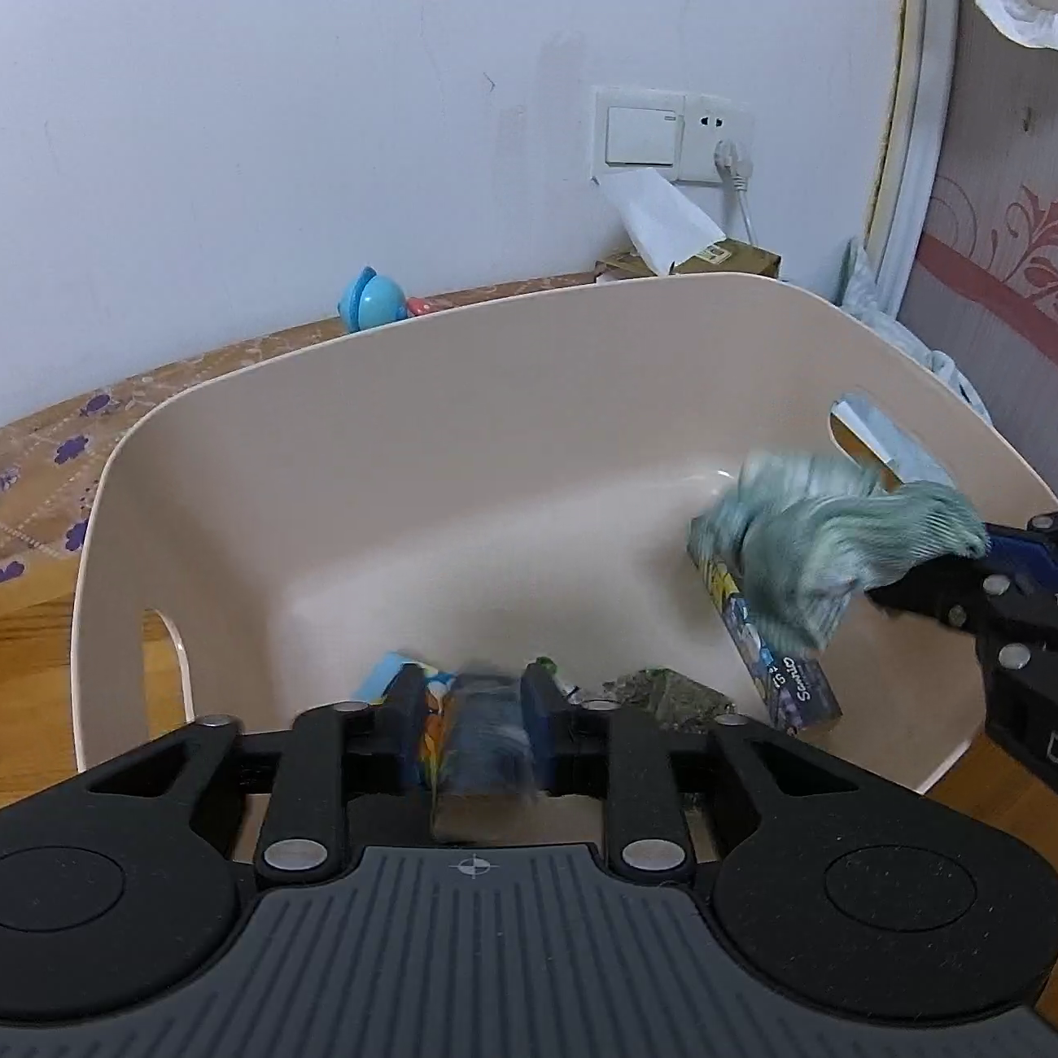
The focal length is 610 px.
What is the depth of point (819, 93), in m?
0.420
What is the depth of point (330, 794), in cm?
7.3
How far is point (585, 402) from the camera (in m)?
0.264
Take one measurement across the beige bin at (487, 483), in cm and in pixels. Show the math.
Real size ≈ 15.3 cm
Edges: (540, 293), (569, 674)
Apparent size = √((569 − 540)² + (674 − 293)²) = 382 px
